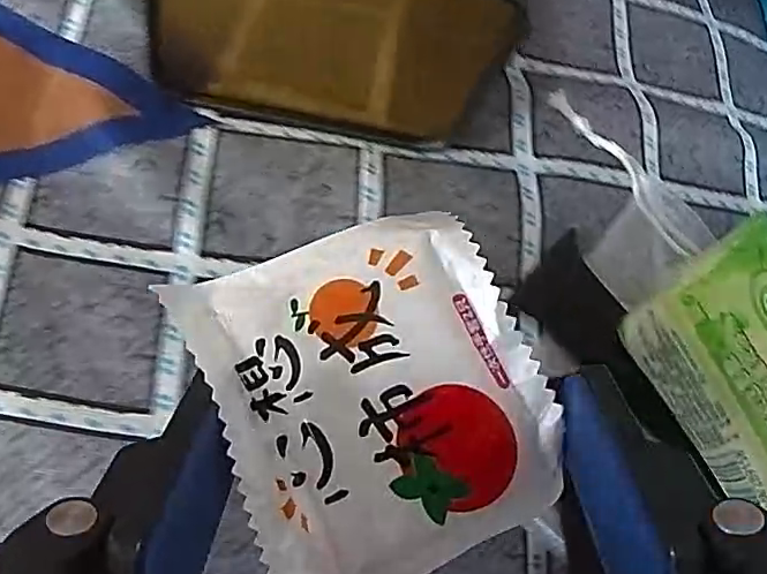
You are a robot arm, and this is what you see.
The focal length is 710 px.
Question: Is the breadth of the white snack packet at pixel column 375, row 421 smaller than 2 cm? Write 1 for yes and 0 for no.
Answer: 0

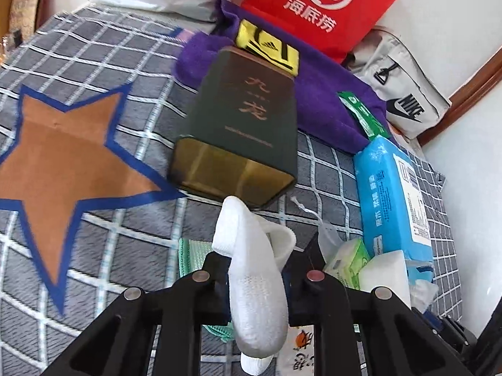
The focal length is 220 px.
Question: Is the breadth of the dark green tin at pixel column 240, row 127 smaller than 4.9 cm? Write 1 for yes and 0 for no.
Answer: 0

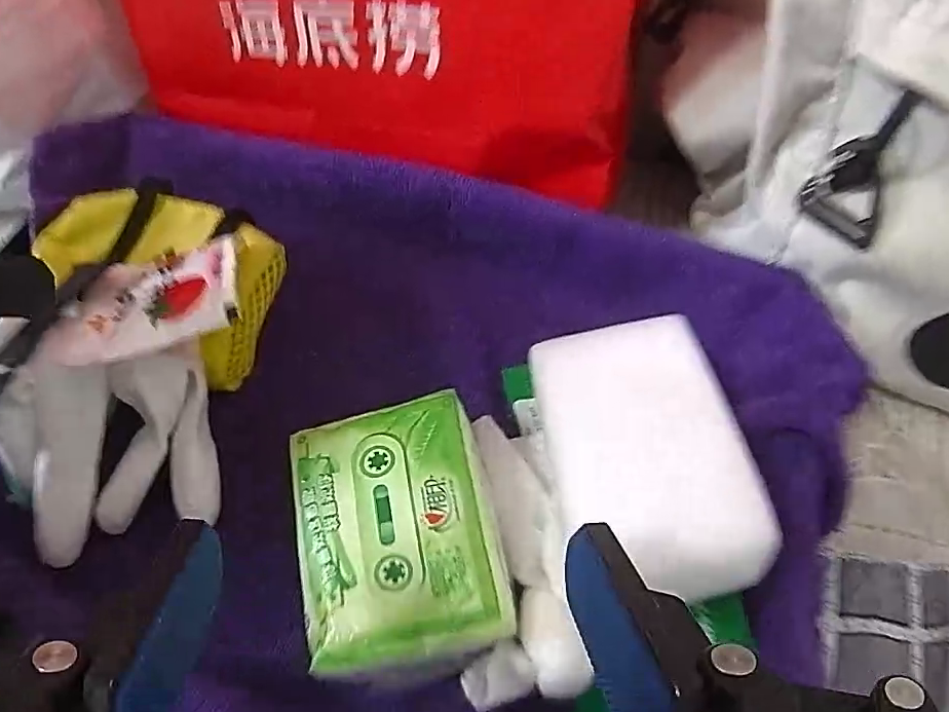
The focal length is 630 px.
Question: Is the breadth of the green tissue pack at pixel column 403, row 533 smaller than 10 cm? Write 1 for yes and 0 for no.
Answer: 1

